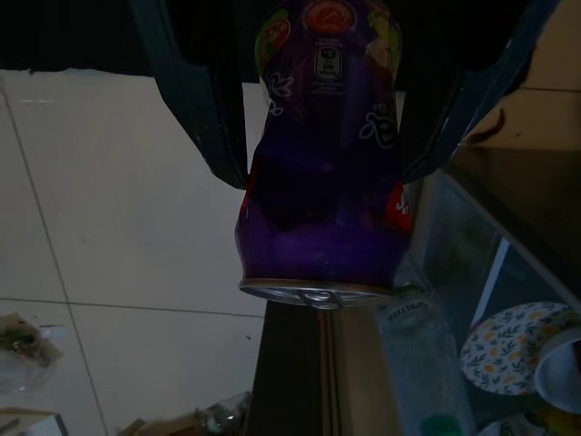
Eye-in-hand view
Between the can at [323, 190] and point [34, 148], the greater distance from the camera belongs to point [34, 148].
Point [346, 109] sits 88 mm from the camera.
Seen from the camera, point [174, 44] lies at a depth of 63 mm.
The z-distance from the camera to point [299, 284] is 81 mm.
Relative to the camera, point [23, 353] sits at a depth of 807 mm.
